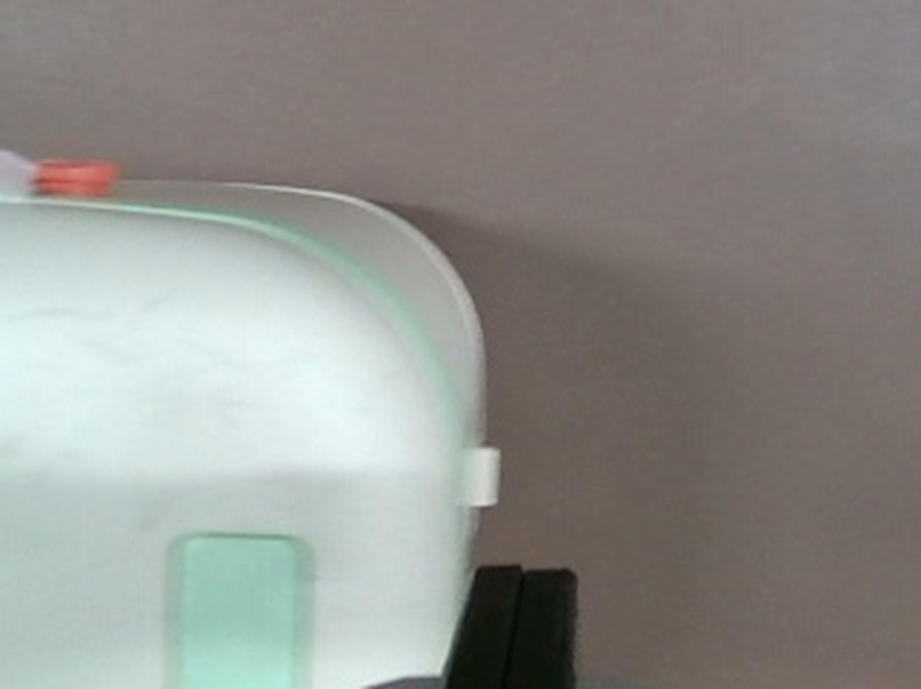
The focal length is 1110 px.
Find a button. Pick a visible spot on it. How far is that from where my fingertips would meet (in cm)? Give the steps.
Where the fingertips would meet: pixel (533, 600), depth ≈ 15.5 cm
Button: pixel (238, 633), depth ≈ 21.3 cm
Forward = object depth - fingertip depth = 21.3 - 15.5 = 5.8 cm
Right of the fingertips ≈ -6.1 cm
Down from the fingertips ≈ 2.7 cm
Distance = √(forward² + right² + down²) = √(5.8² + (-6.1)² + 2.7²) = 8.8 cm
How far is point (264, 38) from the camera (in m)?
0.384
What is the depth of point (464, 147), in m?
0.390
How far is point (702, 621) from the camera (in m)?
0.408
